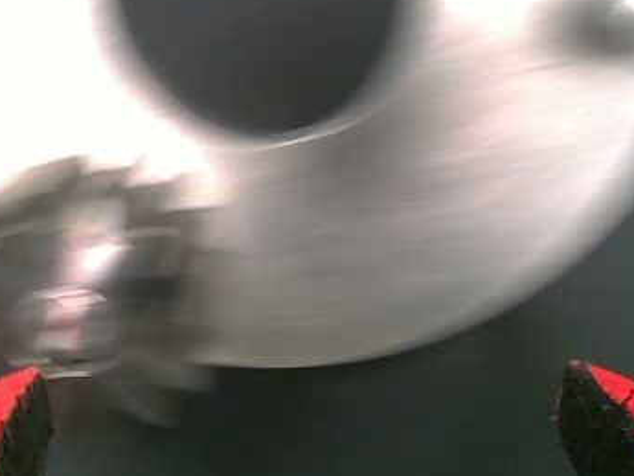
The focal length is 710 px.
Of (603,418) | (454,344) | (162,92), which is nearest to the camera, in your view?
(603,418)

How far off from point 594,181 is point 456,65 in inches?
1.19

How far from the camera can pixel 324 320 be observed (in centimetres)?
12.9

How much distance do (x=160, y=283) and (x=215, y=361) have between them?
4.0 cm

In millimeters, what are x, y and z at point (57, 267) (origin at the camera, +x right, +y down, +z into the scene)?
(-36, 4, 95)

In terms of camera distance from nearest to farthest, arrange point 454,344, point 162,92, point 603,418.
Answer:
point 603,418, point 162,92, point 454,344

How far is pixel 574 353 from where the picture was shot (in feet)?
0.45

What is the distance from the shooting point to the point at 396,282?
0.415ft

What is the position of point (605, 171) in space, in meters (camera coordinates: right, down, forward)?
(0.047, -0.011, 0.120)

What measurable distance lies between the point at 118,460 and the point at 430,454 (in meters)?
0.06

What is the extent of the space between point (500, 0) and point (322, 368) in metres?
0.07

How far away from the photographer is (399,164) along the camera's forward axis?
0.392 ft

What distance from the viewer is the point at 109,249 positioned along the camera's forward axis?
0.09 m

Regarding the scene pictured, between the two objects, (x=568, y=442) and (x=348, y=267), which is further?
(x=348, y=267)

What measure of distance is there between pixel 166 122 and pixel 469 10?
0.168 feet

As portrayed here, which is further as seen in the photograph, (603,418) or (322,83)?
(322,83)

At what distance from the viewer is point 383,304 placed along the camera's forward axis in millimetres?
128

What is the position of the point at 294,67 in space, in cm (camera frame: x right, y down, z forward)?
(-0.4, -2.8, 11.8)

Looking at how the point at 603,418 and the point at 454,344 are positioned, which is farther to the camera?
the point at 454,344

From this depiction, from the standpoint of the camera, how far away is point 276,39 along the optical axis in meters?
0.12

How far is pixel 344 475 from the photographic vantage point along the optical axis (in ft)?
0.48

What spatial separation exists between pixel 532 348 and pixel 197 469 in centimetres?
7.1

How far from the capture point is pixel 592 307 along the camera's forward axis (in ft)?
0.44
